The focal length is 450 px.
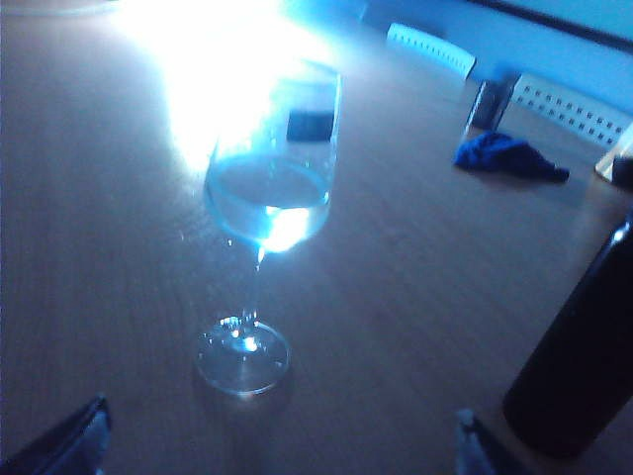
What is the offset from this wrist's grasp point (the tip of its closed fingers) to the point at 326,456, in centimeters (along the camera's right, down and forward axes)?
(1.1, 10.6, 20.3)

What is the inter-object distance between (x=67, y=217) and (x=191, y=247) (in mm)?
132

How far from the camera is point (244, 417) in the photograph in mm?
311

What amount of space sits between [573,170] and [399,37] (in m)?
1.009

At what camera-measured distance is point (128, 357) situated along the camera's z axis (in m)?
0.335

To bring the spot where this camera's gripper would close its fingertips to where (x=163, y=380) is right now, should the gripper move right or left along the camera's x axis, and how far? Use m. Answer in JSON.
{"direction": "left", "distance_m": 0.106}

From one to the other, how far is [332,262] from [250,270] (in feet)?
0.293

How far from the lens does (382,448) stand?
30.9cm

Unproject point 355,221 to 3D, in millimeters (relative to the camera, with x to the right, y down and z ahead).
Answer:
(39, -22, 561)

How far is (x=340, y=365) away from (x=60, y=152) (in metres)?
0.452

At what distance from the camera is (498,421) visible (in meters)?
0.346

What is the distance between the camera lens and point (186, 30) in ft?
4.008

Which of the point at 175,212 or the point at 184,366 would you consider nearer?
the point at 184,366

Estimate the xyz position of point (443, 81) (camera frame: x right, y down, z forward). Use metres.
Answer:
(0.341, -0.451, 1.293)

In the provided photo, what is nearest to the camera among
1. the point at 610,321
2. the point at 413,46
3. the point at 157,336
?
the point at 610,321

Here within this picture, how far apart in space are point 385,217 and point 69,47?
765 millimetres

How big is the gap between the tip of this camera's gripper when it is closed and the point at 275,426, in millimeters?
234

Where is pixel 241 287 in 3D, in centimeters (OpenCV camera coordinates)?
(-7.8, 4.6, 42.0)

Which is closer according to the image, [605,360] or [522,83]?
[605,360]

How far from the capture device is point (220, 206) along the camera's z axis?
0.817 feet

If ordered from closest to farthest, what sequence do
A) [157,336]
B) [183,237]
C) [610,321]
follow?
[610,321]
[157,336]
[183,237]

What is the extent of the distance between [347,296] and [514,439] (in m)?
0.181

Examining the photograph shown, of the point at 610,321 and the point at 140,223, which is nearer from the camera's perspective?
the point at 610,321

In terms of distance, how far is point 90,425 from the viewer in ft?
0.280

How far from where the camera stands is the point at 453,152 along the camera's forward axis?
2.744ft

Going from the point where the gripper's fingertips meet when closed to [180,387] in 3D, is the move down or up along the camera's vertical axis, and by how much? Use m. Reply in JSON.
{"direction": "down", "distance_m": 0.068}

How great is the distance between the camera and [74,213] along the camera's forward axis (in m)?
0.470
